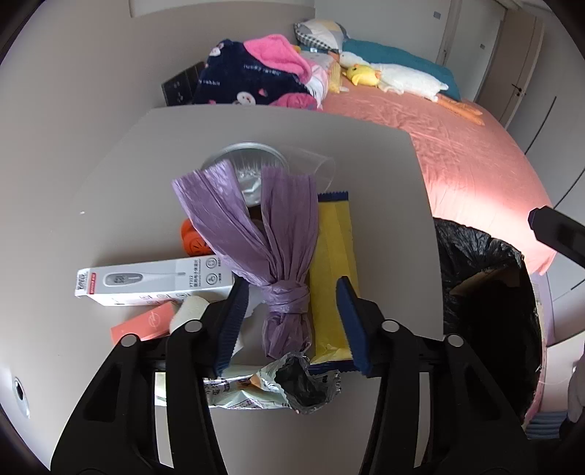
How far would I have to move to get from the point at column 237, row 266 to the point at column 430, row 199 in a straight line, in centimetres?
Just about 83.0 cm.
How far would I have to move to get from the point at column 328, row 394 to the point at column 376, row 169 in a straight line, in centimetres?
Just about 24.0 cm.
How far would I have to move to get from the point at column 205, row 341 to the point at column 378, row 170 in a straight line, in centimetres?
Just about 25.3 cm.
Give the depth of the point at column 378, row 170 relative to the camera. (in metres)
0.252 m.
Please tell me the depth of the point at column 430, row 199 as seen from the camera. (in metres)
It's about 0.736 m away.
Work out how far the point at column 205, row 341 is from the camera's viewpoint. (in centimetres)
Its depth is about 7.0 cm.
